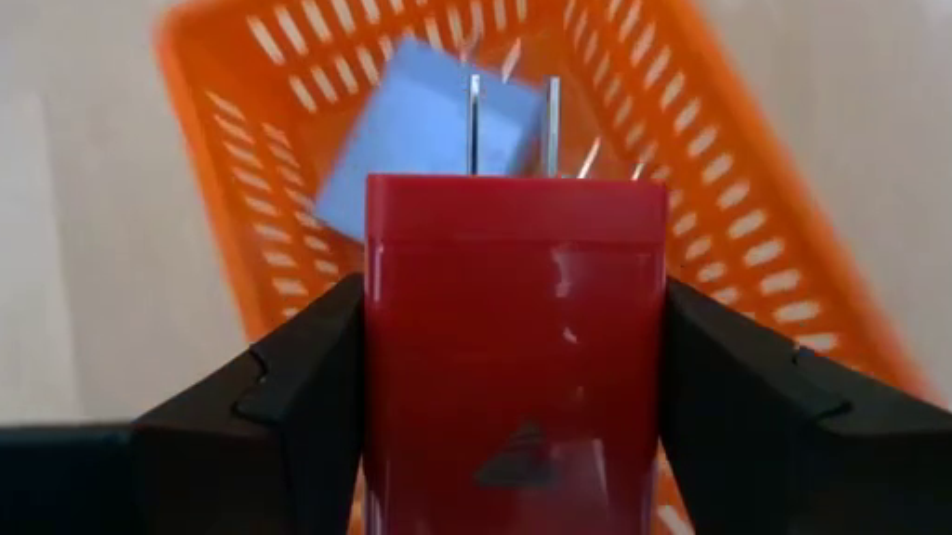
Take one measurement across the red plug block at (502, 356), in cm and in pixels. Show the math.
Real size ≈ 4.1 cm
Opposite edges: (366, 354), (654, 359)
Size in the image = √((654 − 366)² + (359 − 354)²) = 288 px
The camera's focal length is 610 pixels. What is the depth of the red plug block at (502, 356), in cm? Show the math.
Distance from the camera = focal length × real size / size in the image = 610 × 4.1 / 288 = 8.7 cm
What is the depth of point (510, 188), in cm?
8.2
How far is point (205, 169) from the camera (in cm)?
12.9
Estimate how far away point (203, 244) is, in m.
0.184
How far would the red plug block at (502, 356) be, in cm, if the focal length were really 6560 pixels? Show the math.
Distance from the camera = focal length × real size / size in the image = 6560 × 4.1 / 288 = 93.4 cm
